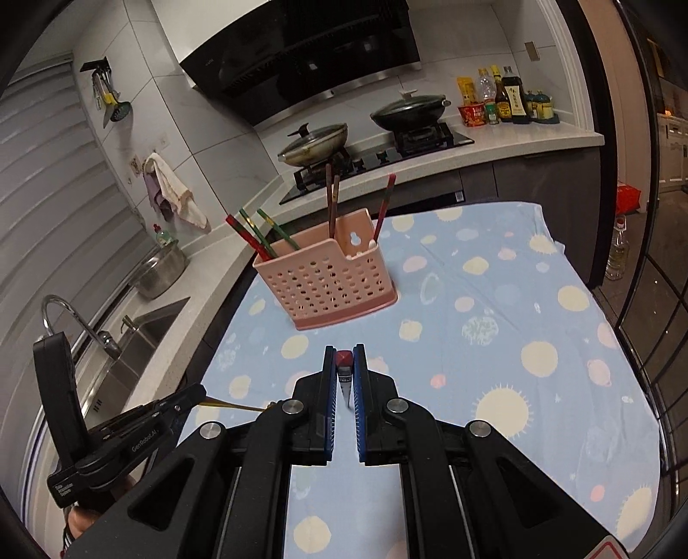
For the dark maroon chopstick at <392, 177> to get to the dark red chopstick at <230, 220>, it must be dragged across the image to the left.
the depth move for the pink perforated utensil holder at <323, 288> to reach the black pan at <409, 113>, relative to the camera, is farther
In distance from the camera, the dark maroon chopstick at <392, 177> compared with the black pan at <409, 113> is closer.
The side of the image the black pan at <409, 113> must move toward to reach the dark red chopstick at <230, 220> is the left.
